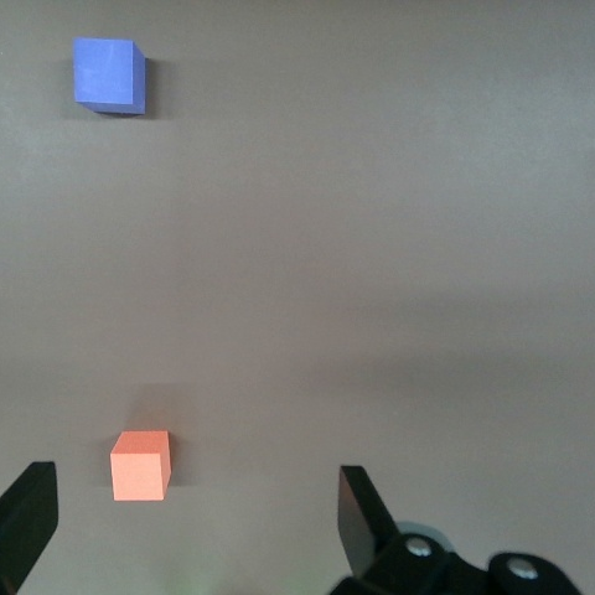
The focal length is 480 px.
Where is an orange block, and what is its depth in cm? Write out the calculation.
Position in the image: (140, 453)
Edges: (140, 431), (140, 500)
Apparent size = 500 - 431 = 69 px
Actual size ≈ 8.2 cm
Distance from the camera = focal length · actual size / apparent size = 480 · 8.2 / 69 = 57.0 cm
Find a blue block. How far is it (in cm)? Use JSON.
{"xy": [108, 65], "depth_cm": 47.5}
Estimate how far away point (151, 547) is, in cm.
66.3
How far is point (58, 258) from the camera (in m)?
0.58
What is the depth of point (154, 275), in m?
0.58
